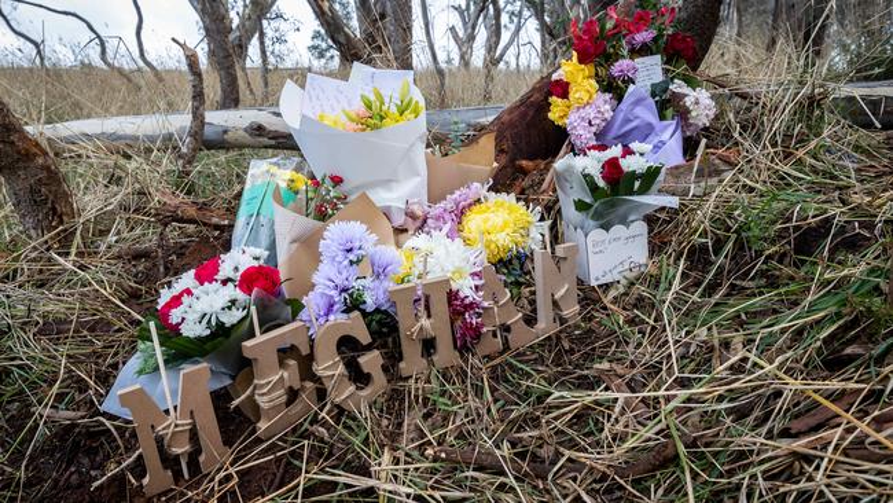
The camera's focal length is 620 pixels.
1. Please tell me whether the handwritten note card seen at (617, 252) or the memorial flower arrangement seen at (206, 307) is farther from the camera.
The handwritten note card.
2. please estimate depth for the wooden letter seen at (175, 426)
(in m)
1.04 m.
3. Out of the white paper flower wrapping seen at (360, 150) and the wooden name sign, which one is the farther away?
The white paper flower wrapping.
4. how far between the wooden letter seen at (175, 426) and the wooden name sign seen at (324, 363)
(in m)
0.27 m.
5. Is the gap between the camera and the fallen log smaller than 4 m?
Yep.
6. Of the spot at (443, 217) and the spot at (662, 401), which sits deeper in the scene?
The spot at (443, 217).
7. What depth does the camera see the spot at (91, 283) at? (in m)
1.62 m.
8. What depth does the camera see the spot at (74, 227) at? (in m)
1.78 m.
